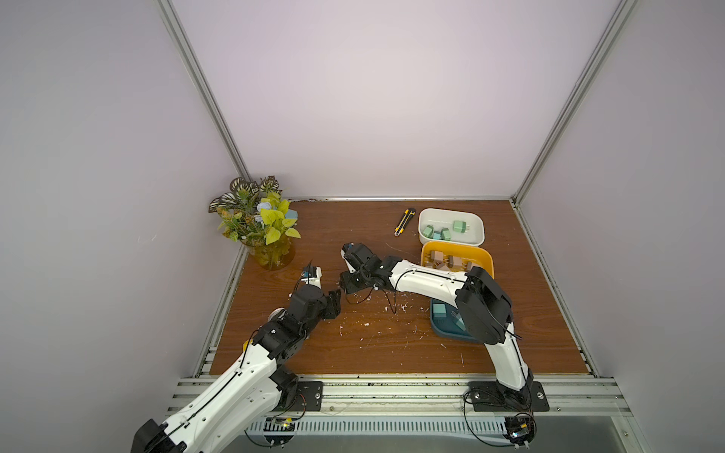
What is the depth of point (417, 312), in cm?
90.6
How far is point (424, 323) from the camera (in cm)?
87.9
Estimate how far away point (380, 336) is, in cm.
85.6
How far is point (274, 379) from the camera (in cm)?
64.7
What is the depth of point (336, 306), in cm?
73.3
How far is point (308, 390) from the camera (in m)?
0.759
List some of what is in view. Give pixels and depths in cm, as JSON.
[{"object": "artificial plant in amber vase", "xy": [264, 220], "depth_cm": 81.9}, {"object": "white storage box", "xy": [447, 226], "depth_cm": 111.1}]
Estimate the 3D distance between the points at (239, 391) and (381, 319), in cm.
48.6
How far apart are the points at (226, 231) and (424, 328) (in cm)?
70.8
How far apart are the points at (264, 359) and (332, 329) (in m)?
0.356
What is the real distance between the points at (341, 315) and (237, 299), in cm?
37.1
